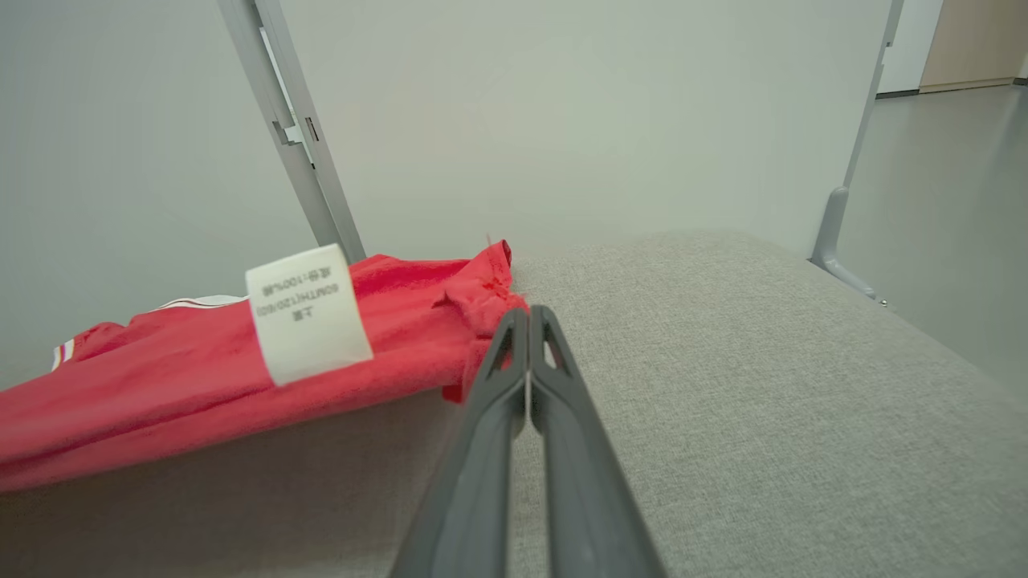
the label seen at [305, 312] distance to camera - 10.2 cm.
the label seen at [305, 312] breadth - 2.6 cm.
